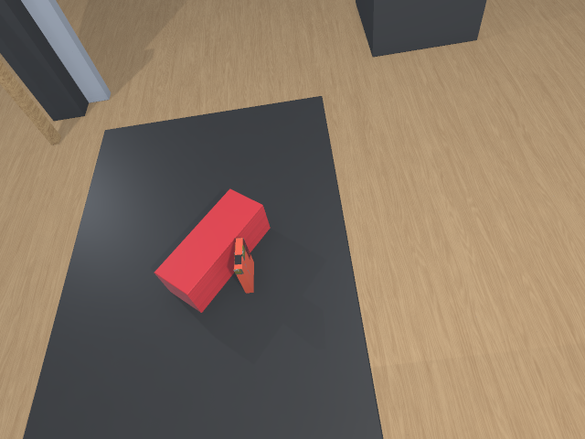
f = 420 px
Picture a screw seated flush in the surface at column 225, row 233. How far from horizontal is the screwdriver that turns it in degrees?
90
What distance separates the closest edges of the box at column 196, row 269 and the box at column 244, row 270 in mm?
8
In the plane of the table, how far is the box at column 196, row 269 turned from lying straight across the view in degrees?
55
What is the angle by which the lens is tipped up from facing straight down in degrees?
36
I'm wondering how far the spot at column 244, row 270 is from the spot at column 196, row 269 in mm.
75
